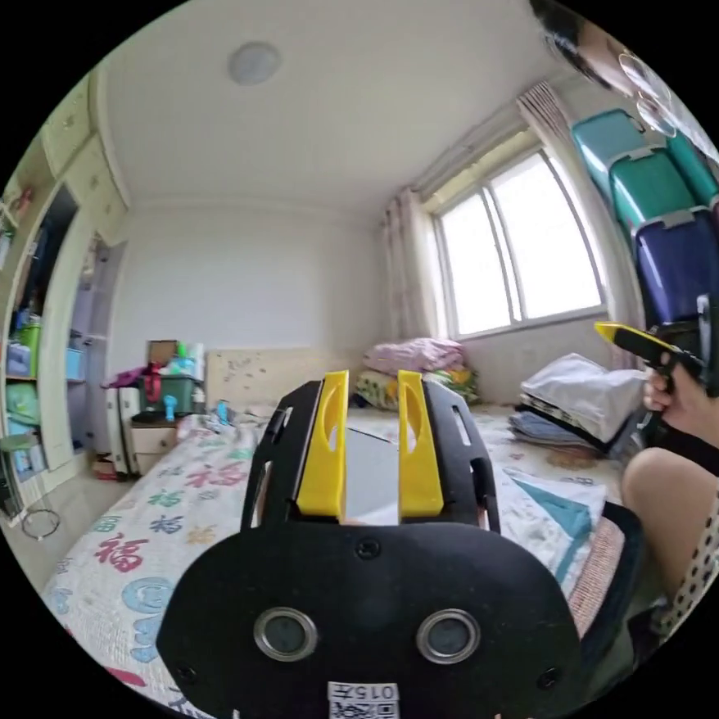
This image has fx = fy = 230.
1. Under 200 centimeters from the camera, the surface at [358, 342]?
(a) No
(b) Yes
a
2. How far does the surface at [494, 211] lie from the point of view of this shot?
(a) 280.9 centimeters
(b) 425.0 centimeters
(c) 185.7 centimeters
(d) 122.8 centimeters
c
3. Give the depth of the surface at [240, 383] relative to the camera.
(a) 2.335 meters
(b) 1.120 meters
a
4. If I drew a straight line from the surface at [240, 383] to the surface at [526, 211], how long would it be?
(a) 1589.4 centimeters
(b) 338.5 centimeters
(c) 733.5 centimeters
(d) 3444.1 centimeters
b
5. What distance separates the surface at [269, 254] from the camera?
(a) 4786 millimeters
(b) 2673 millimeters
b
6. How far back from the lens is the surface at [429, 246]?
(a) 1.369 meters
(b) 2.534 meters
b
